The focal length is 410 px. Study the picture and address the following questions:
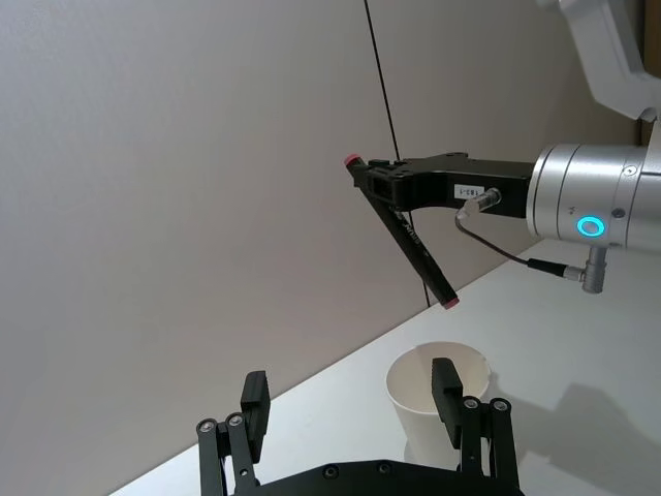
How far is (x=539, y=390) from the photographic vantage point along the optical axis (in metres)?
0.44

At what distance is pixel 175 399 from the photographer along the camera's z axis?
18.55 inches

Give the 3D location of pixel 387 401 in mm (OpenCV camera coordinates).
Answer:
(65, 188, 478)

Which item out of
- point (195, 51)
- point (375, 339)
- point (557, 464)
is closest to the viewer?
point (557, 464)

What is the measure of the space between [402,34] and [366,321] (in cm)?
38.6

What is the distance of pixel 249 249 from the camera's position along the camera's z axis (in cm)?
47.8

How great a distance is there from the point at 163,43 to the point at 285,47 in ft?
0.42

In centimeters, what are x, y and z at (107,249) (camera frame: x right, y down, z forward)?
(-22.6, 0.8, 40.7)

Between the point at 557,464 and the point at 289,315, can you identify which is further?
the point at 289,315

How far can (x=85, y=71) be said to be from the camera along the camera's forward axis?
0.37 m

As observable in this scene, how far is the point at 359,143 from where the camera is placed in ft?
1.71

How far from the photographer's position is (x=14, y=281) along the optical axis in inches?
14.76

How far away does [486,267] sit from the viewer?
0.69 m

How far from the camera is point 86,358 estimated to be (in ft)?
1.37

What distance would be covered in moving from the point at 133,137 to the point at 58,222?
107 millimetres

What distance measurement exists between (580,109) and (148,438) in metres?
0.84

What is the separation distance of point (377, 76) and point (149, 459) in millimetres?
535

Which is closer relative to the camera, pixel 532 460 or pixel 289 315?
pixel 532 460

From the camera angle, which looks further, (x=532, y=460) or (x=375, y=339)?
(x=375, y=339)

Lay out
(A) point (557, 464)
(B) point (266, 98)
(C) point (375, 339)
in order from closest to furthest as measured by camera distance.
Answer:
(A) point (557, 464)
(B) point (266, 98)
(C) point (375, 339)

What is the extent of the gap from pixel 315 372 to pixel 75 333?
0.29m

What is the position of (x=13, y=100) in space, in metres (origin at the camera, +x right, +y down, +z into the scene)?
(-0.275, -0.122, 0.348)

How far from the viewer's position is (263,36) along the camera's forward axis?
0.44 metres
